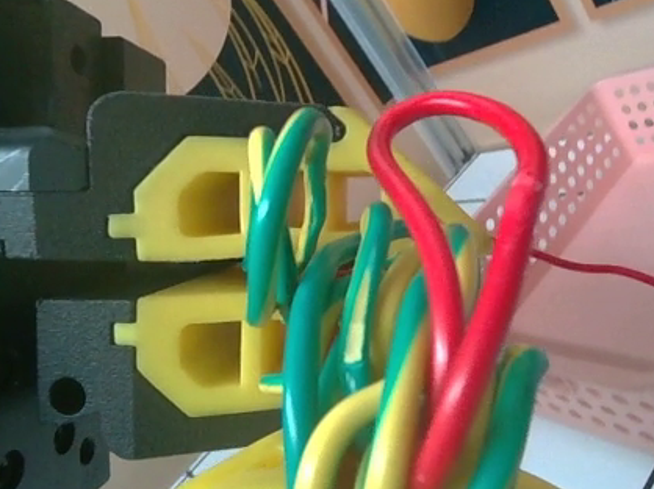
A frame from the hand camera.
which nearer the point at (x=182, y=474) or the point at (x=69, y=411) - the point at (x=69, y=411)
depth at the point at (x=27, y=200) - 9.1 centimeters
farther target (the point at (x=571, y=258), the point at (x=60, y=155)) - the point at (x=571, y=258)
Euclidean distance the point at (x=116, y=163) to the point at (x=69, y=411) - 4.0 centimeters
greater camera distance (the point at (x=463, y=66), the point at (x=116, y=163)) - the point at (x=463, y=66)
